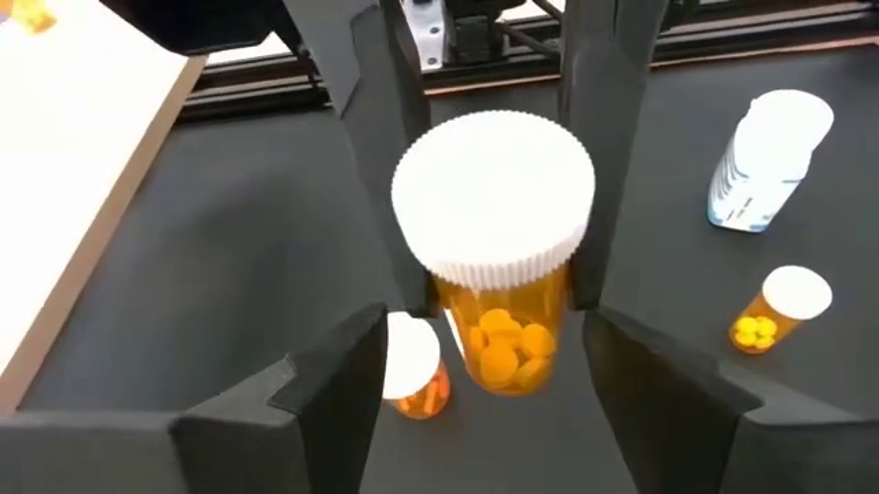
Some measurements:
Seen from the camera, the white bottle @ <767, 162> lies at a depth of 25.9 centimetres.
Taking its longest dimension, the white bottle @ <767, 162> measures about 9.1 centimetres.
